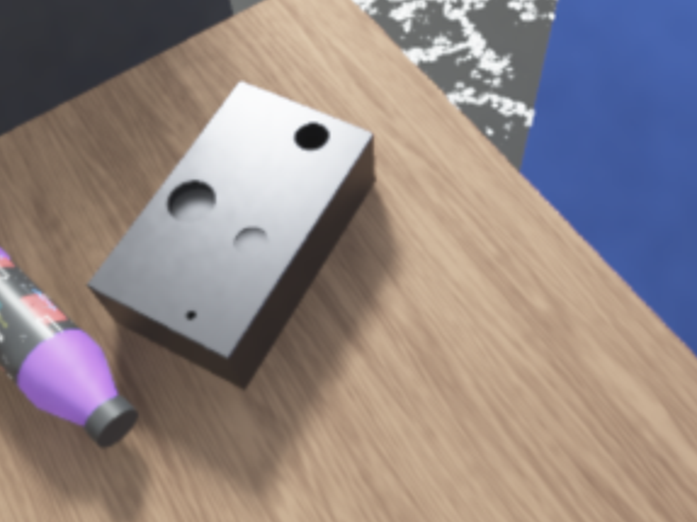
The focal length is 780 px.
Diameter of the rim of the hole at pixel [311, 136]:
0.025 m
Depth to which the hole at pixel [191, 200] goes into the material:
0.010 m
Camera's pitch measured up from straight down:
29 degrees
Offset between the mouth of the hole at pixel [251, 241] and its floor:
0.003 m
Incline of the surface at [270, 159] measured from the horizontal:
0 degrees
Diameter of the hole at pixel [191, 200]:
0.033 m
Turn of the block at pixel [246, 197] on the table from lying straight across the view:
61 degrees
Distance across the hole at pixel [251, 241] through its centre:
0.022 m
